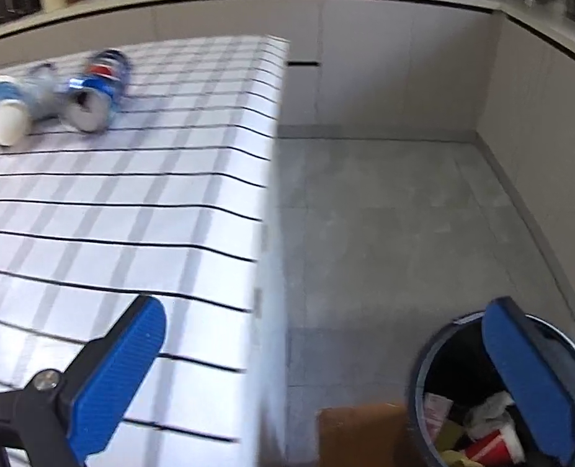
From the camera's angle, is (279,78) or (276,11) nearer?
(279,78)

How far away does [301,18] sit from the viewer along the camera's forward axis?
1.419 m

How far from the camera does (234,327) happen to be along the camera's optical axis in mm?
202

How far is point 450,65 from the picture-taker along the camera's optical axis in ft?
4.998

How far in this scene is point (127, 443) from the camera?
0.145 m

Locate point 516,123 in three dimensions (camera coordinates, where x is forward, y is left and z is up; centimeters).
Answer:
(135.4, -97.1, 45.2)

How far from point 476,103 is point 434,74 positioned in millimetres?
297

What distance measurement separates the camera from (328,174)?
1663 millimetres

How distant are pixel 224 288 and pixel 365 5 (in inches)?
60.82

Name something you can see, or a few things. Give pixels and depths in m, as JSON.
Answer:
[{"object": "white tiled island", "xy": [41, 239], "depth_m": 0.237}, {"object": "blue Pepsi can", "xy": [100, 90], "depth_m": 0.304}, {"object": "black trash bin", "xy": [419, 425], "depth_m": 0.317}, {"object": "blue-white cup", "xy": [2, 110], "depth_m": 0.307}]

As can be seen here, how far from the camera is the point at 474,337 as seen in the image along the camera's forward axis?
41.0 centimetres

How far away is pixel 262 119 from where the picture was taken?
363mm

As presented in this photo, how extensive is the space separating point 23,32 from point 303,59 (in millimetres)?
1489

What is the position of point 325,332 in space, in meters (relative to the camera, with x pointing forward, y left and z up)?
(1.119, -0.112, -0.301)

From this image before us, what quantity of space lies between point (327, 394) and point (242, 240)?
0.863m

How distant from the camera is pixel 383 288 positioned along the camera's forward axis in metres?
1.224

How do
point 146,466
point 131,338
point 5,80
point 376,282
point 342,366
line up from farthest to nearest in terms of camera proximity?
point 376,282
point 342,366
point 5,80
point 146,466
point 131,338

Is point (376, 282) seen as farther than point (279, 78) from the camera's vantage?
Yes
